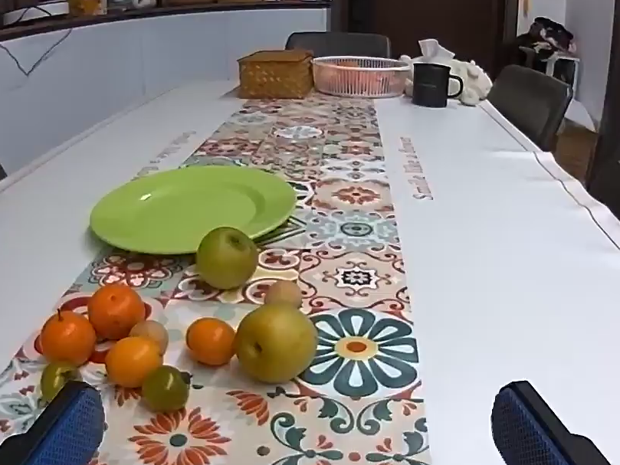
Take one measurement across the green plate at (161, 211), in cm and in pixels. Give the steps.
Real size ≈ 21.6 cm
Opposite edges: (92, 229), (291, 188)
Size in pixels = √((291 - 92)² + (229 - 188)²) = 203 px
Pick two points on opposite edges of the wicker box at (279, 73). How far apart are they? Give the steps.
Real size ≈ 16.7 cm
Opposite edges: (240, 73), (311, 73)
Size in pixels = 311 - 240 = 71 px
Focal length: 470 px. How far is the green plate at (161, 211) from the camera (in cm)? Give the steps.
Depth = focal length × real size / size in pixels = 470 × 21.6 / 203 = 50.0 cm
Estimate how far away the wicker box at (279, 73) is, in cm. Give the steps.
Depth = focal length × real size / size in pixels = 470 × 16.7 / 71 = 110.5 cm
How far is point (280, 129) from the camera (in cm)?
81.7
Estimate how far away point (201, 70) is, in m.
2.096
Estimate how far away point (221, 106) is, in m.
1.008
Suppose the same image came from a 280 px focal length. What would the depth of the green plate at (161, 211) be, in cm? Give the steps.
Depth = focal length × real size / size in pixels = 280 × 21.6 / 203 = 29.8 cm
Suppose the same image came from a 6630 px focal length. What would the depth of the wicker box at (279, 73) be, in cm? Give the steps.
Depth = focal length × real size / size in pixels = 6630 × 16.7 / 71 = 1559.5 cm
